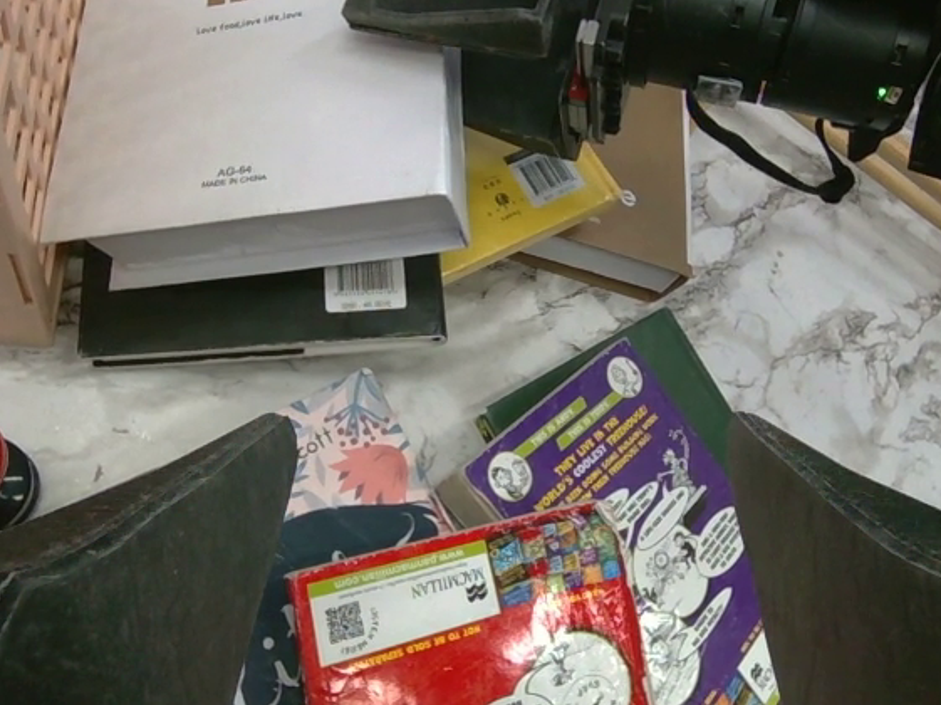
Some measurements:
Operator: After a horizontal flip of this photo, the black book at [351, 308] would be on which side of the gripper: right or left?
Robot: right
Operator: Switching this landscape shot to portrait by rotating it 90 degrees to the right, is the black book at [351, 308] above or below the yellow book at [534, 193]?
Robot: above
